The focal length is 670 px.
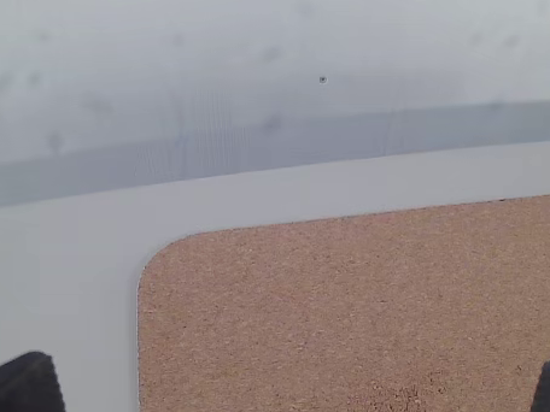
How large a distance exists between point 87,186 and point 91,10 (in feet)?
0.820

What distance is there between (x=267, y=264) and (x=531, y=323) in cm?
14.9

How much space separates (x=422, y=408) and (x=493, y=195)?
15.3 cm

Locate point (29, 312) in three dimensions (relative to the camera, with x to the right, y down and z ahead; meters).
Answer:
(-0.142, 0.060, 0.355)

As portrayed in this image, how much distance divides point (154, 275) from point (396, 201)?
0.148m

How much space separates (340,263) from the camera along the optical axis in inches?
14.35

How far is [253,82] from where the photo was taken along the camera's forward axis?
0.699 metres

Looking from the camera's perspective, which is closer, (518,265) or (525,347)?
(525,347)

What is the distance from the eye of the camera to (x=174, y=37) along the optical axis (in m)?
0.646

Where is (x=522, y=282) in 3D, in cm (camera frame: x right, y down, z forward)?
(13.8, 4.2, 34.9)

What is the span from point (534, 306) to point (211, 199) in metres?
0.201

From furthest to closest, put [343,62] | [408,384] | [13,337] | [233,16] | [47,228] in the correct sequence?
[343,62] → [233,16] → [47,228] → [13,337] → [408,384]

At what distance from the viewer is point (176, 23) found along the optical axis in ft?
2.079

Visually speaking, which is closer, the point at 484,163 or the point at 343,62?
the point at 484,163

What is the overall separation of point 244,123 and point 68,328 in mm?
431

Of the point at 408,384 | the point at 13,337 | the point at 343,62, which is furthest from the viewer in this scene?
the point at 343,62

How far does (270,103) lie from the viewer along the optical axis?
72.2 cm

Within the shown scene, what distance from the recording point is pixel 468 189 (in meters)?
0.399

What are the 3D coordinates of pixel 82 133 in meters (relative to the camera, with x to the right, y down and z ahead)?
(-0.219, -0.084, 0.725)

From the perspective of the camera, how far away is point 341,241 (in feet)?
1.229

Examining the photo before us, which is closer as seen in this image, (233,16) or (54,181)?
(233,16)

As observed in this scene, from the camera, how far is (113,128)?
28.55 inches

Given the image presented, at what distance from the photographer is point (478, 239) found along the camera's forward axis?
0.371 metres
